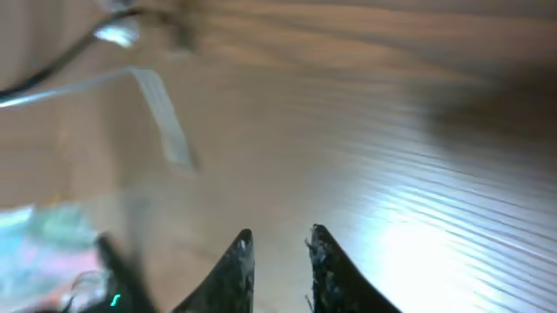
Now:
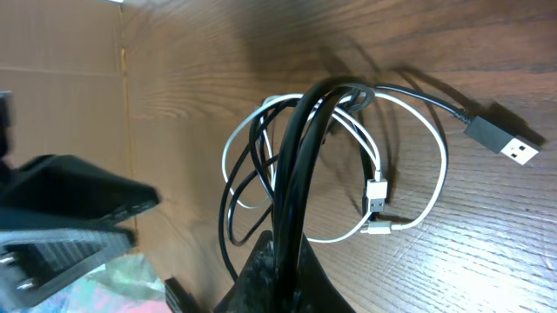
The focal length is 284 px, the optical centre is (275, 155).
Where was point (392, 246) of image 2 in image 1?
hidden
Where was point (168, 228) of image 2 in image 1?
[98, 183]
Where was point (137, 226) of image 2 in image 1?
[70, 176]
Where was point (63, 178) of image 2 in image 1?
out of view
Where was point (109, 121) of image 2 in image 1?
[25, 49]
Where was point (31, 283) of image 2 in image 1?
out of view
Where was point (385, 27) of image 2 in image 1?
out of view
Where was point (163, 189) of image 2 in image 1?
[91, 138]
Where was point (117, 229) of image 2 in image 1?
moved
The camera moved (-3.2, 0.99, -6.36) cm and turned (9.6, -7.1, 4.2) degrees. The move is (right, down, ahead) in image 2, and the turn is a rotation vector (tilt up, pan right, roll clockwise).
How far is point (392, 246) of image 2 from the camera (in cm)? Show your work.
Same point in image 1: hidden, so can't triangulate
Estimated depth ≈ 21.9 cm
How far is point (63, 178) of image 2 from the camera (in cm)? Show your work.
Same point in image 1: out of view, so can't triangulate
Estimated depth ≈ 20.5 cm
